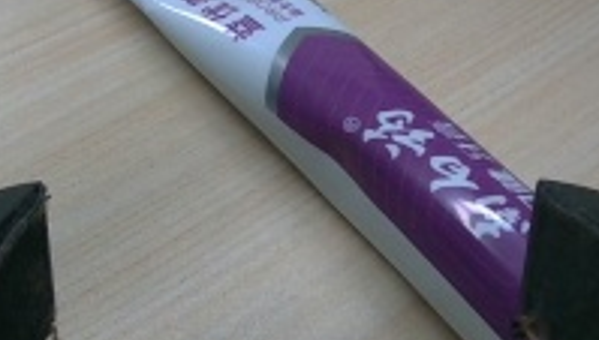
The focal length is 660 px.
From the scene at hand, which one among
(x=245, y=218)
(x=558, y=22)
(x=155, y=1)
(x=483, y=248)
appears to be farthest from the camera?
(x=558, y=22)

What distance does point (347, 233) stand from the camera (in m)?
0.148

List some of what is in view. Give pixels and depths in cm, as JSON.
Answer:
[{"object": "toothpaste tube", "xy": [383, 127], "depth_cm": 13.4}]

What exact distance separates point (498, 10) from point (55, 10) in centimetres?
12.7

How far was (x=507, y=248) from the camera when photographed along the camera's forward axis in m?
0.119

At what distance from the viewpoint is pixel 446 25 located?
0.623ft

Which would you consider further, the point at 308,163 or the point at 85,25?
the point at 85,25

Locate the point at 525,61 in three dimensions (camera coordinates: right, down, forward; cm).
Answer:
(6.1, -3.0, 18.4)

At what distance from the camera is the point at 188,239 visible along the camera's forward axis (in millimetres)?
143

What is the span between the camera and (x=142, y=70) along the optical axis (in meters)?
0.170

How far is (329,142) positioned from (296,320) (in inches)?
1.48

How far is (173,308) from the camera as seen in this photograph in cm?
13.3

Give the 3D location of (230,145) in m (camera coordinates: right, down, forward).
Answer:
(-0.017, -0.006, 0.158)

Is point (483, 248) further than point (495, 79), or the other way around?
point (495, 79)

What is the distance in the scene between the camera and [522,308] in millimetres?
96

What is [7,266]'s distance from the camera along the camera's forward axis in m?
0.076

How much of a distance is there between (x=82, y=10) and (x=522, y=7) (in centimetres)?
12.7

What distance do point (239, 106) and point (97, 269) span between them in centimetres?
5.1
